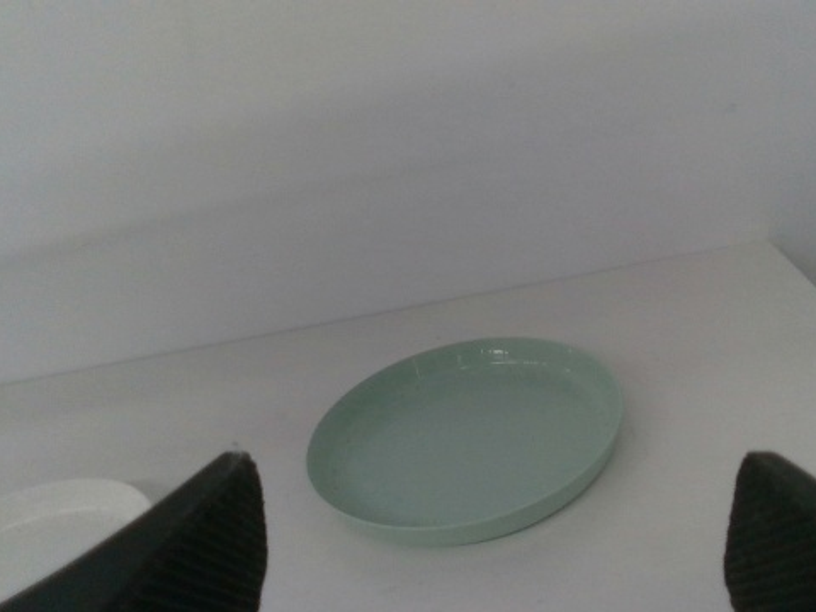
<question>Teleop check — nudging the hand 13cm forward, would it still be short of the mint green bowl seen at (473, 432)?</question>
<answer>yes</answer>
